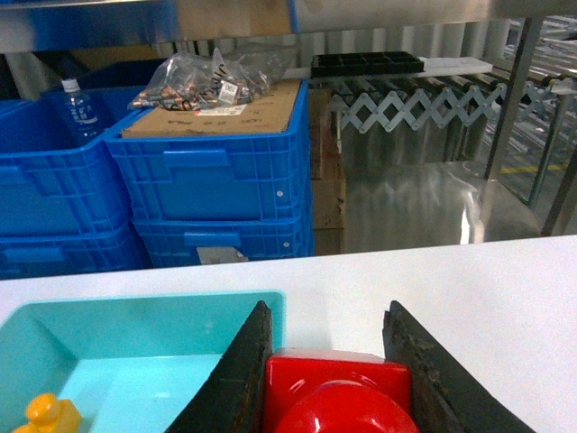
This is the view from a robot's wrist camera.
* **depth diff the spot at <153, 202> - the one-stud toy block near <339, 392>:** 57cm
* **depth diff the spot at <550, 87> - the spot at <345, 417>:** 133cm
* **depth diff the spot at <465, 133> - the spot at <284, 143>:** 152cm
* **depth diff the spot at <494, 149> - the spot at <286, 207>:** 64cm
* **distance the spot at <550, 87> to the spot at <345, 417>:** 176cm
